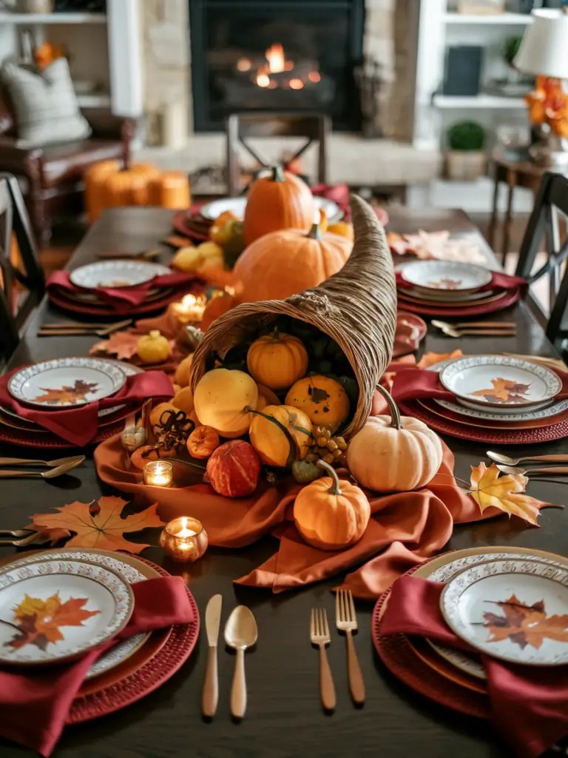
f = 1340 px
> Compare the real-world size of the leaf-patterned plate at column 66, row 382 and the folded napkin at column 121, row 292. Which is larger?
folded napkin
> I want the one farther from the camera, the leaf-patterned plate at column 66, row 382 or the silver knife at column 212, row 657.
leaf-patterned plate
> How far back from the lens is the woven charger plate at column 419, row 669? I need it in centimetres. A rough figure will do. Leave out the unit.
174
